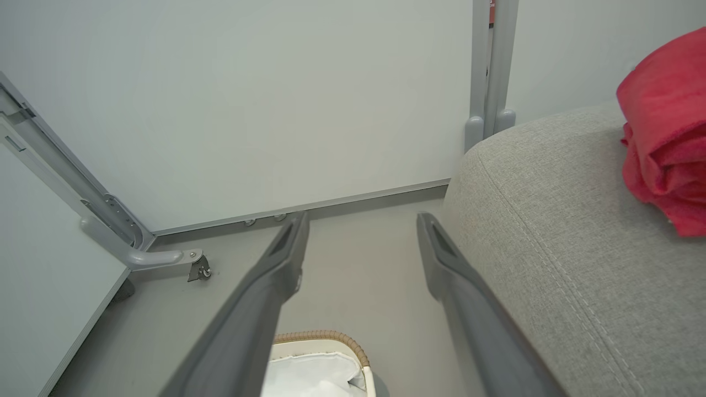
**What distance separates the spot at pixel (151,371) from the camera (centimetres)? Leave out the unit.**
55.8

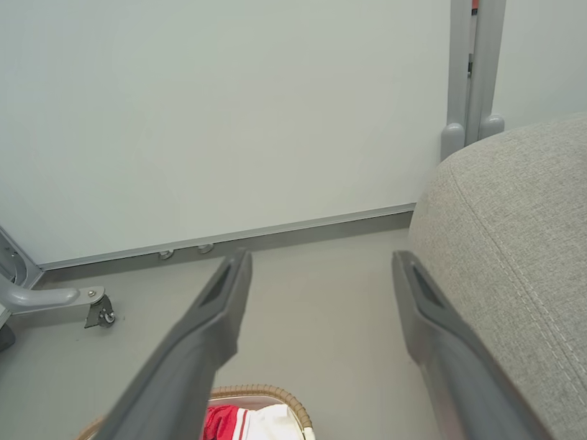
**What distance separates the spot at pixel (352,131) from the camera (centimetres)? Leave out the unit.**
62.5

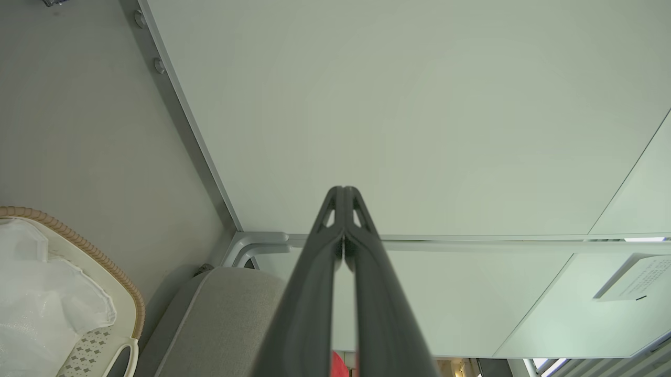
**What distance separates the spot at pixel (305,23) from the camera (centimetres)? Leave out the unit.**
48.8

